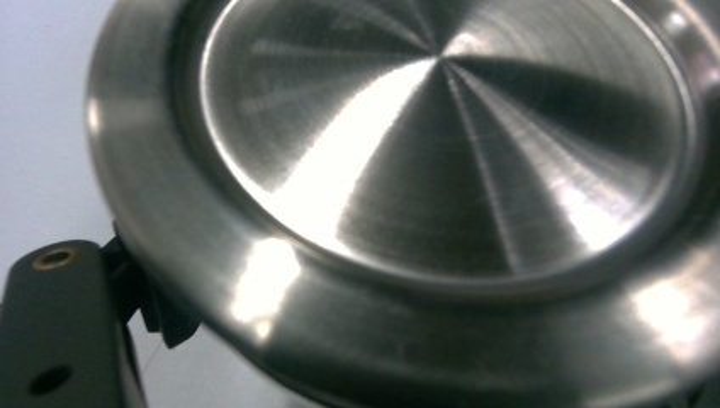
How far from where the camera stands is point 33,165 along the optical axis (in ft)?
0.687

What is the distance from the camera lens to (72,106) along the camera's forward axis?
23.2 cm

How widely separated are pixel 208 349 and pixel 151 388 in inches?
1.04

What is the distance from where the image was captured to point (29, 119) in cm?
22.4

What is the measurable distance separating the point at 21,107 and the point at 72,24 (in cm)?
8.2

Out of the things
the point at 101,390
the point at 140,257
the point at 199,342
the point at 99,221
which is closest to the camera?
the point at 101,390

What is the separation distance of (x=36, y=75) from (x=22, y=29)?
5.1cm

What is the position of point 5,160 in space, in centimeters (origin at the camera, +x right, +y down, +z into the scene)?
(-20.3, -2.5, 21.0)

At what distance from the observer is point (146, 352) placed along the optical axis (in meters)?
0.166

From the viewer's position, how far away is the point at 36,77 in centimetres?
24.1

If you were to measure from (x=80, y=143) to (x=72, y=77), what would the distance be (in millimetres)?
60

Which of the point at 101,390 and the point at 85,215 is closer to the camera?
the point at 101,390

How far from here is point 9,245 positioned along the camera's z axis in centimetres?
18.6

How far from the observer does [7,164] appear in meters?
0.209

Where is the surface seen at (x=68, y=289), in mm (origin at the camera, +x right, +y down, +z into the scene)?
(-48, 14, 60)

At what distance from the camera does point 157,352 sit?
0.547 ft

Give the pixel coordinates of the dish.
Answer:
[442, 186]

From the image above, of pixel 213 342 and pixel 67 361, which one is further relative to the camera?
pixel 213 342
